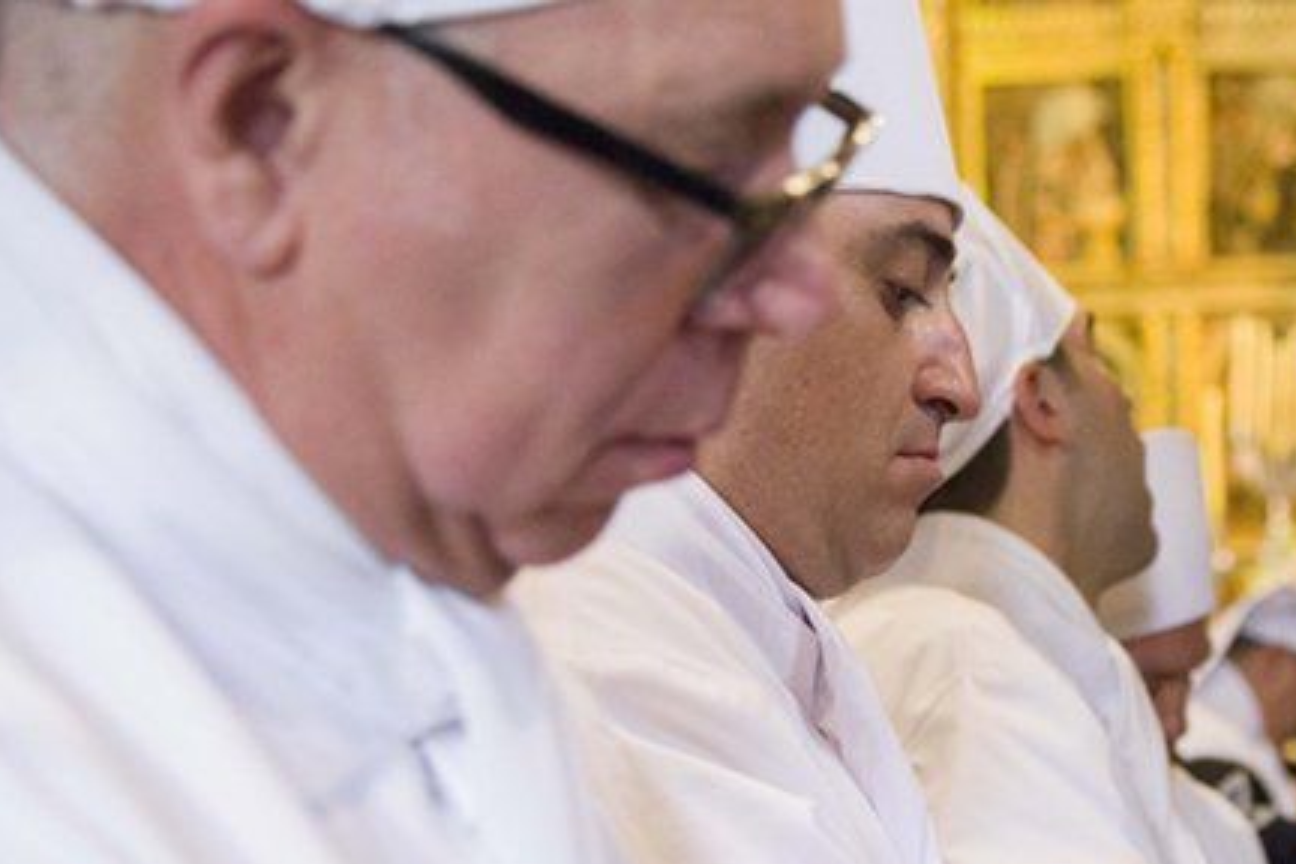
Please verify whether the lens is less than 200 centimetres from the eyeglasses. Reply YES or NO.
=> YES.
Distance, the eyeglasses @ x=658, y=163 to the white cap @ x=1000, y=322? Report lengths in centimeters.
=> 127
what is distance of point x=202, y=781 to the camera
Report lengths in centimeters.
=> 124
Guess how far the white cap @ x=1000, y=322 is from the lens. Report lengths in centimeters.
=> 255
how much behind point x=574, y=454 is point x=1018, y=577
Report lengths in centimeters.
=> 132
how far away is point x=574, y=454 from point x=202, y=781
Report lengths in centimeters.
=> 16
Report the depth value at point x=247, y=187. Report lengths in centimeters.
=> 127
